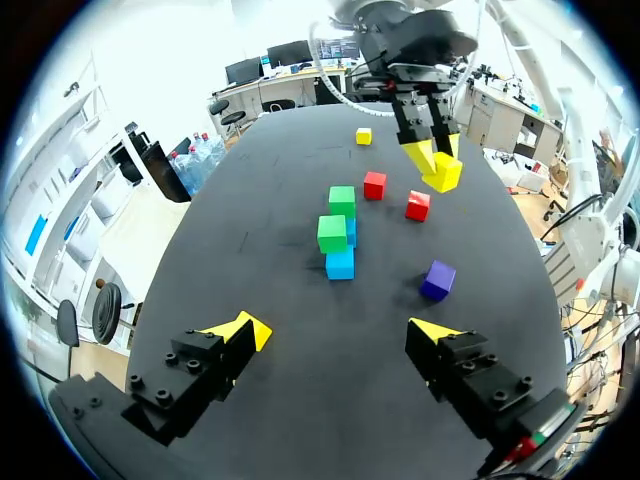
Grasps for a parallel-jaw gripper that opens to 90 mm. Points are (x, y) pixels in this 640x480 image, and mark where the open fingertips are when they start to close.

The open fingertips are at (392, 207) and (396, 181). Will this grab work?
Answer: No

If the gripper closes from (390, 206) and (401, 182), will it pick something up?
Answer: No

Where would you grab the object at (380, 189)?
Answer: [[359, 187], [390, 192]]

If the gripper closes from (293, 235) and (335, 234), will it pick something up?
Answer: No

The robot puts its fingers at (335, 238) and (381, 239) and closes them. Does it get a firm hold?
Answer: No

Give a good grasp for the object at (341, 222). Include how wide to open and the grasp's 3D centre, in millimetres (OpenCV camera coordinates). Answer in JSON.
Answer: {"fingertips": [[312, 250], [362, 248]], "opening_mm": 58, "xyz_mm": [9, 6, 239]}

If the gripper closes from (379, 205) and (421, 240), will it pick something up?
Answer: No

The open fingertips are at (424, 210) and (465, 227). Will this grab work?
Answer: No

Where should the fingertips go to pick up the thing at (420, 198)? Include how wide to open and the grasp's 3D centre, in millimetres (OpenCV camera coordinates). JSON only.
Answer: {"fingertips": [[400, 206], [433, 215]], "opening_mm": 52, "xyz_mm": [129, -51, 292]}

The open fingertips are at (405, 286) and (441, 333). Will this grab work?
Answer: No

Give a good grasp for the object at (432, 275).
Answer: [[415, 274], [453, 293]]

